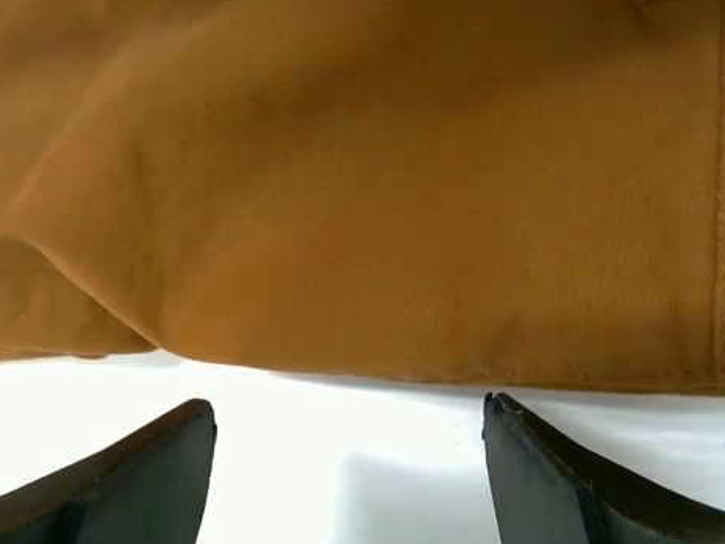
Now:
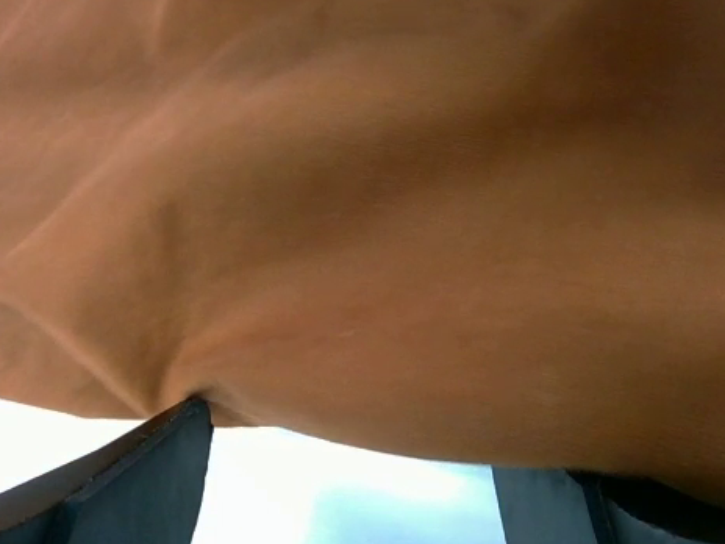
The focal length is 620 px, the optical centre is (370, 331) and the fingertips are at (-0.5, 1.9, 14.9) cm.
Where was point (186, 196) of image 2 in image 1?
[148, 132]
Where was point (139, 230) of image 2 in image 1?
[113, 168]
